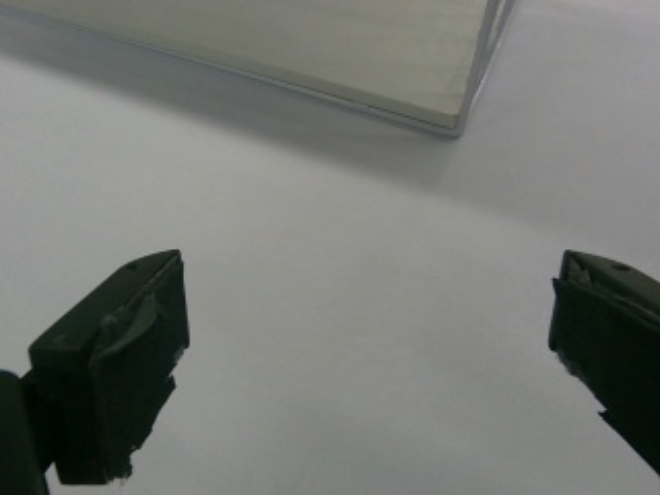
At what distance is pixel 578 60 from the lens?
278 millimetres

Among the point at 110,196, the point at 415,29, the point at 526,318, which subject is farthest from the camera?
the point at 415,29

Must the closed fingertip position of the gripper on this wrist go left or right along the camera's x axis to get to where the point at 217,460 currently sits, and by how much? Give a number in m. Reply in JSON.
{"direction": "left", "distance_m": 0.053}

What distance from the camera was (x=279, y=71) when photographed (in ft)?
0.90

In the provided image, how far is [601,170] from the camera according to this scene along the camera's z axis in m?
0.24

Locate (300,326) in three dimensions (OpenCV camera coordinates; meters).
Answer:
(-0.014, 0.036, 0.204)

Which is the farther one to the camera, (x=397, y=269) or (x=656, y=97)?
(x=656, y=97)

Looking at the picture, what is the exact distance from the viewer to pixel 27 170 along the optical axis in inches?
10.19

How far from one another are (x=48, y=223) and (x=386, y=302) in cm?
18.4

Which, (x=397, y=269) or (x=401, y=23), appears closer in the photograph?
(x=397, y=269)

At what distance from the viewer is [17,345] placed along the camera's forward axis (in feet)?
0.67

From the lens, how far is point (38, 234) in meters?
0.24

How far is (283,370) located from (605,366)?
0.14 meters

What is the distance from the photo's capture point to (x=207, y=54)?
0.947 ft

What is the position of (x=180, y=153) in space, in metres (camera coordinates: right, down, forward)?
(-0.087, -0.054, 0.260)

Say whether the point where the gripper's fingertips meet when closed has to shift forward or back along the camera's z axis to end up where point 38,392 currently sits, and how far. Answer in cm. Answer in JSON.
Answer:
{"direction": "back", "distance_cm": 4.8}

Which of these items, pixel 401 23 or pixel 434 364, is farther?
pixel 401 23

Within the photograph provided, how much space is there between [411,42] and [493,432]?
22.4 cm

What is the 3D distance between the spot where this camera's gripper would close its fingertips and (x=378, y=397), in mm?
94

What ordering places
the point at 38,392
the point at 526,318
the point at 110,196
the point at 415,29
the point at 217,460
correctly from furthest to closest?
the point at 415,29 → the point at 110,196 → the point at 526,318 → the point at 217,460 → the point at 38,392

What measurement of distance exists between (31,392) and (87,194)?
21.1 cm

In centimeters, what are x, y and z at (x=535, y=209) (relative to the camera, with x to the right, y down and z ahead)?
(10.5, -2.0, 22.9)

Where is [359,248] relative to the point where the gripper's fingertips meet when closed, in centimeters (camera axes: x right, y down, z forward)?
(0.6, -0.6, 11.0)

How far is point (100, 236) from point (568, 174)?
0.25 metres

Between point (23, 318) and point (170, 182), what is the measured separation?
0.321ft

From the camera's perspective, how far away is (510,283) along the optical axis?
21.0 cm

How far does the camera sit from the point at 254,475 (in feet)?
0.57
